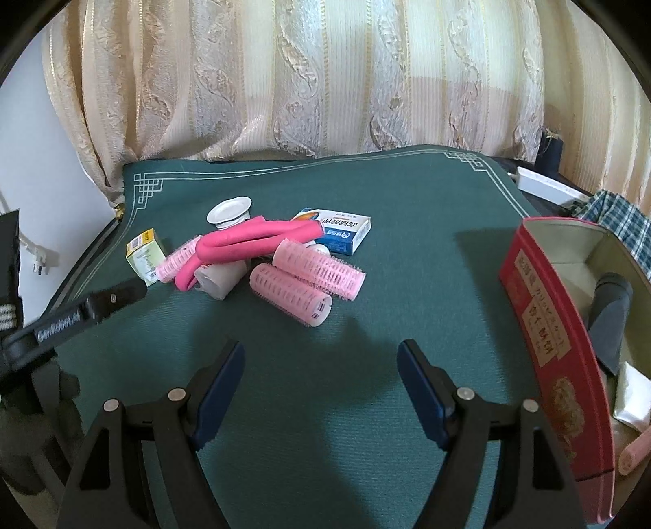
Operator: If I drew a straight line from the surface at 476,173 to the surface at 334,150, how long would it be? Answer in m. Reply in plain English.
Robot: The 3D distance between the surface at 476,173 and the surface at 334,150 comes to 0.264 m.
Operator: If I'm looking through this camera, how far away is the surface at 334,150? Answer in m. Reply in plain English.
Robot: The surface at 334,150 sits 0.436 m from the camera.
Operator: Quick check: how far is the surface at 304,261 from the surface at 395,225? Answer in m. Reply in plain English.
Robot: The 3D distance between the surface at 304,261 and the surface at 395,225 comes to 0.129 m.
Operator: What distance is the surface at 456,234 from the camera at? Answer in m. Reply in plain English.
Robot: Relative to the camera, the surface at 456,234 sits at a depth of 0.239 m.
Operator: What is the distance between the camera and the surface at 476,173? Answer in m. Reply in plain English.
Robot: The z-distance from the camera to the surface at 476,173 is 0.323 m.
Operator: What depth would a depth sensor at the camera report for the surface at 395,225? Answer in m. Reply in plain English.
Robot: The estimated depth of the surface at 395,225 from the camera is 0.264 m.
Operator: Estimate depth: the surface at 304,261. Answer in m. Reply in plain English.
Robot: The scene depth at the surface at 304,261 is 0.189 m.
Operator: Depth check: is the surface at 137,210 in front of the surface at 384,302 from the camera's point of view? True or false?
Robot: False
